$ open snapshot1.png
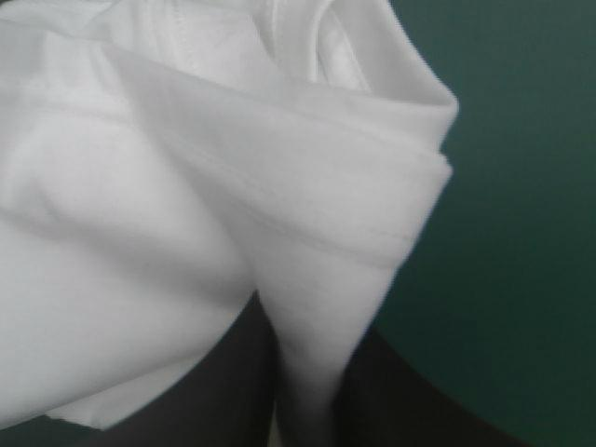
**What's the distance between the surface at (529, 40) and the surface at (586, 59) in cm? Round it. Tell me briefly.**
Somewhere around 2 cm.

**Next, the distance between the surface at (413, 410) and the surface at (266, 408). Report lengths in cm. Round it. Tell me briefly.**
I'd say 3 cm.

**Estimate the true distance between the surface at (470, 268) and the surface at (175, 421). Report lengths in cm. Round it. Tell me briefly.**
They're about 14 cm apart.

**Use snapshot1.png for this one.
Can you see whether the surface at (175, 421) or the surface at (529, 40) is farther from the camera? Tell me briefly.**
Farther: the surface at (529, 40)

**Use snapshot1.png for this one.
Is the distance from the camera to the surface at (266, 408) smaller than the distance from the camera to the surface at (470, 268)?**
Yes.

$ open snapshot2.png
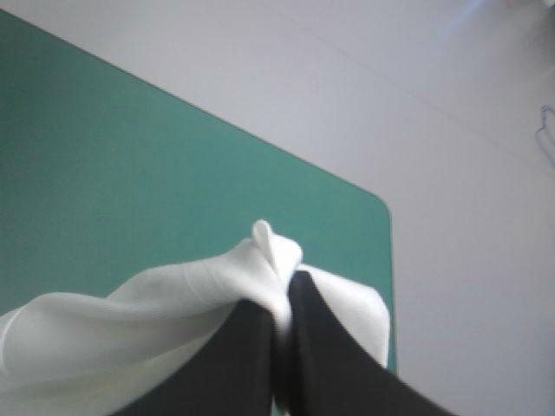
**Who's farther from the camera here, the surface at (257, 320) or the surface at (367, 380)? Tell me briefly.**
The surface at (257, 320) is deeper.

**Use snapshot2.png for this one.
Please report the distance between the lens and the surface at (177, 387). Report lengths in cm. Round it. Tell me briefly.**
The camera is 7 cm from the surface at (177, 387).

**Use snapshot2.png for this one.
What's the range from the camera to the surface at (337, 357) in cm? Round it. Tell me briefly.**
8 cm or so.

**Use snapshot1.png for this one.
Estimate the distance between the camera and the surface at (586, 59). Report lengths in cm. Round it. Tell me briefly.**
Depth: 16 cm.

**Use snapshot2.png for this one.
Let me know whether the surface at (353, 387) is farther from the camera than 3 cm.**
Yes.

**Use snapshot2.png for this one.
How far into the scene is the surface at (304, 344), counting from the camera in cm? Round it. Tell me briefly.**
It's about 8 cm away.

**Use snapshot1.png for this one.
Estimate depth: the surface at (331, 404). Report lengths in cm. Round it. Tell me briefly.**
The depth is 10 cm.

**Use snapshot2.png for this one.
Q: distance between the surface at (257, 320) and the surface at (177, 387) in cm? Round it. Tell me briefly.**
Best guess: 3 cm.

